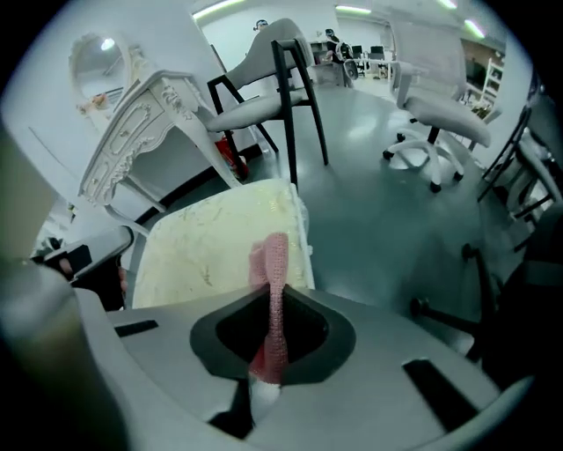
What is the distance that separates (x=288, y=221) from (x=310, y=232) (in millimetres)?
454

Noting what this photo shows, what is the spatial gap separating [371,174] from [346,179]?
15.6 centimetres

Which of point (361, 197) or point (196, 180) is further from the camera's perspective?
point (196, 180)

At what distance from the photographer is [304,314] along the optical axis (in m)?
0.070

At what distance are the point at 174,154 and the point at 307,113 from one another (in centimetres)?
140.6

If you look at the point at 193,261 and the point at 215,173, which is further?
the point at 215,173

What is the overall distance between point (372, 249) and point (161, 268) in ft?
2.133

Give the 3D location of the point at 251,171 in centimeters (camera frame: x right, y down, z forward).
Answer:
(-21.0, -36.2, 93.7)

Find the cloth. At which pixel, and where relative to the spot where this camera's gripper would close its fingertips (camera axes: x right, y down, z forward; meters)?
[275,273], offset (0.004, -0.010, -0.006)

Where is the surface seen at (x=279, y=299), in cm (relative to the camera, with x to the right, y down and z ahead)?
(0.0, 6.3, 9.4)

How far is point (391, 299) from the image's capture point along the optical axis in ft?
1.206

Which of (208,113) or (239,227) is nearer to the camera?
(239,227)

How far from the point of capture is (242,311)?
67 millimetres

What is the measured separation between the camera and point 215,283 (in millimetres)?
130

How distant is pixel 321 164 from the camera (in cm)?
76.8

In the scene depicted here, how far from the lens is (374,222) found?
1.695 ft

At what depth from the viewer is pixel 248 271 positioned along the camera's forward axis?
0.129m

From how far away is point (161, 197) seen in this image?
1052 millimetres
